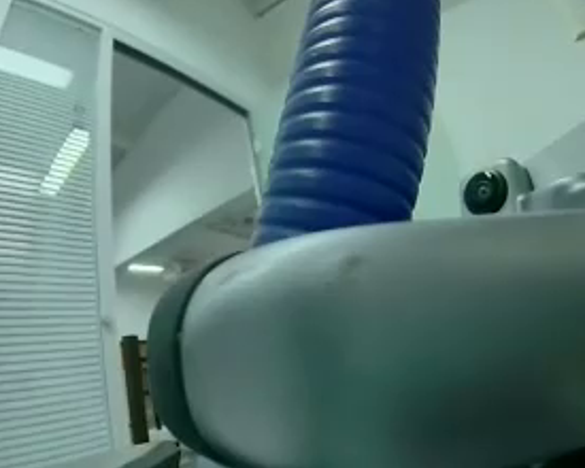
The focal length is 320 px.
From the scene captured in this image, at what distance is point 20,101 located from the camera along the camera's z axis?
756mm

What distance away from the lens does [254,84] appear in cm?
205.1

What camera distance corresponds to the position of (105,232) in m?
0.872

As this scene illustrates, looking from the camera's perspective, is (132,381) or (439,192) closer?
(439,192)

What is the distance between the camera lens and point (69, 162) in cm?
84.5

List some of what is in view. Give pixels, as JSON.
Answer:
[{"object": "ribbed grip", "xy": [356, 60]}]

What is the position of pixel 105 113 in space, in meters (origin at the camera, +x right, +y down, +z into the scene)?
(-0.648, -0.461, 1.015)

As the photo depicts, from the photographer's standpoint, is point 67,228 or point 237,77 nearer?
point 67,228

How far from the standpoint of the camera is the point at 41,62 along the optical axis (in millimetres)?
855

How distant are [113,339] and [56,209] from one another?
0.422m

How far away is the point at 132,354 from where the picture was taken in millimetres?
3140

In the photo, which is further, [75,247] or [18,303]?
[75,247]

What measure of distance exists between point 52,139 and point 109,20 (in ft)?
2.452

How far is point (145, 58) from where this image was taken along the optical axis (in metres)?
1.318

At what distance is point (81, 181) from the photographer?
86.4 centimetres

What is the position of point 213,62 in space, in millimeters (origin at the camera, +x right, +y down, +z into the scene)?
(-408, -995, 1736)

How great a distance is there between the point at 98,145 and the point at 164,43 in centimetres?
80.6

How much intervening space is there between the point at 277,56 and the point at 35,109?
193.0 centimetres
